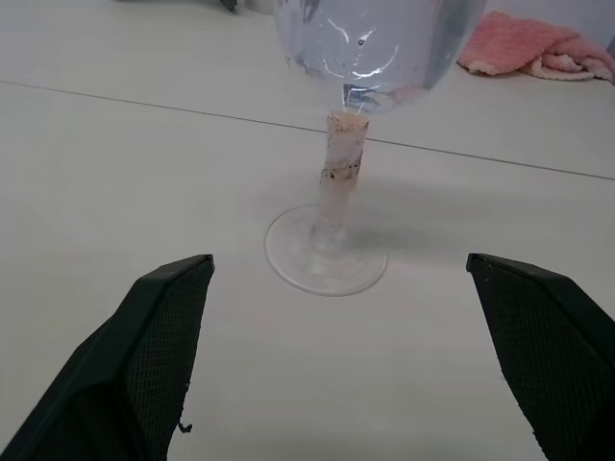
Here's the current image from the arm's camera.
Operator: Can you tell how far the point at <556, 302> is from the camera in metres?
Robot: around 0.070 meters
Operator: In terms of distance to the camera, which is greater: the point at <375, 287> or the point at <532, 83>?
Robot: the point at <532, 83>
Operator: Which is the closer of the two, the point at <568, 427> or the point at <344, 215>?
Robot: the point at <568, 427>
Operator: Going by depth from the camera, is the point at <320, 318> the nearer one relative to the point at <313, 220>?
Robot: yes
